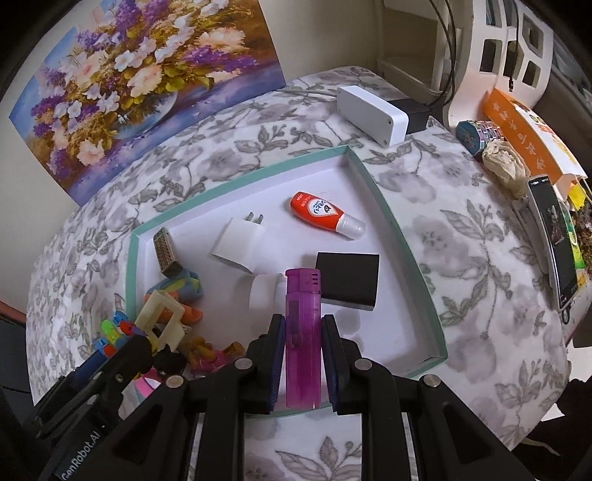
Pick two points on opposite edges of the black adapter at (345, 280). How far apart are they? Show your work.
Actual span ≈ 4.1 cm
Opposite edges: (344, 306), (348, 253)
Span in the image = sqrt((348 - 344)^2 + (306 - 253)^2) = 53 px
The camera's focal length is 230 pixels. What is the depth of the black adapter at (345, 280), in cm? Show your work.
Depth = focal length * actual span / span in the image = 230 * 4.1 / 53 = 17.8 cm
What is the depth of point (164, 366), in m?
0.166
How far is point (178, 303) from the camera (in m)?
0.181
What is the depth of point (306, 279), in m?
0.121
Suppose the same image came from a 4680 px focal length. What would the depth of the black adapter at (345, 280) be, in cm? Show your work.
Depth = focal length * actual span / span in the image = 4680 * 4.1 / 53 = 362.0 cm
